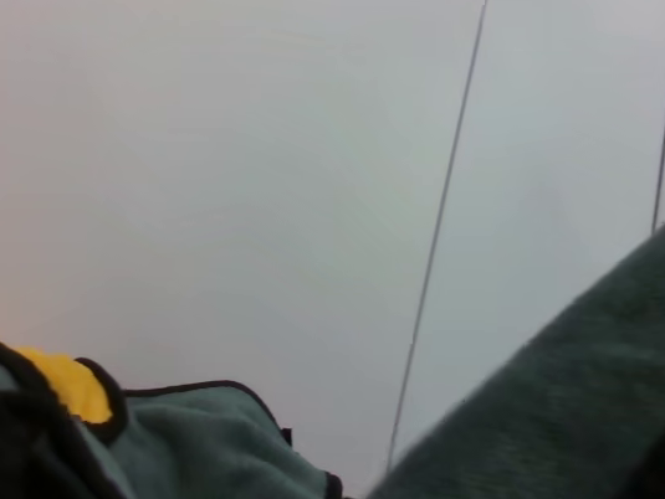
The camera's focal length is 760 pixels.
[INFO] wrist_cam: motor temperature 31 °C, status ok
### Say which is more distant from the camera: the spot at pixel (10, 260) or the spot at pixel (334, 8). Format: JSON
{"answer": "spot at pixel (334, 8)"}

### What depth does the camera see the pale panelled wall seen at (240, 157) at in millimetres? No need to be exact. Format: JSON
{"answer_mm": 557}

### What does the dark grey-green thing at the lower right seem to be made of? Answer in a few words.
Soft, fuzzy fabric

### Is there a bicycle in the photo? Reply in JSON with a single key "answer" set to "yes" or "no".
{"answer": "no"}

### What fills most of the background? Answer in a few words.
A plain, pale surface with thin dark lines

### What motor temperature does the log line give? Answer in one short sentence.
The log line gives a motor temperature of 31 °C.

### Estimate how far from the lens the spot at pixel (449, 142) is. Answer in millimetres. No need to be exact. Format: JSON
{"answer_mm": 737}

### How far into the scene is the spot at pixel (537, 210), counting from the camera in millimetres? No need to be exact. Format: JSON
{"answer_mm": 844}

